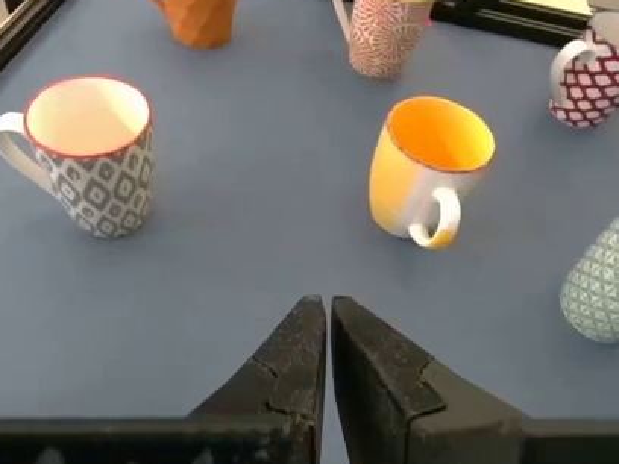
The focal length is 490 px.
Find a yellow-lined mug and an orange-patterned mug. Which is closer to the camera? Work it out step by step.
Yellow-lined mug: pixel (436, 143), depth ≈ 42.1 cm
Orange-patterned mug: pixel (190, 0), depth ≈ 52.5 cm
Compare the depths: 42.1 < 52.5
Closer to the camera: yellow-lined mug
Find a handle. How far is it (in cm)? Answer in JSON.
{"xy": [436, 240], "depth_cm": 37.1}
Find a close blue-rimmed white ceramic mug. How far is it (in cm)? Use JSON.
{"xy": [618, 279], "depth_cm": 35.4}
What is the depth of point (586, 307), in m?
0.39
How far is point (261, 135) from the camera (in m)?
0.50
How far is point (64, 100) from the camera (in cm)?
35.2
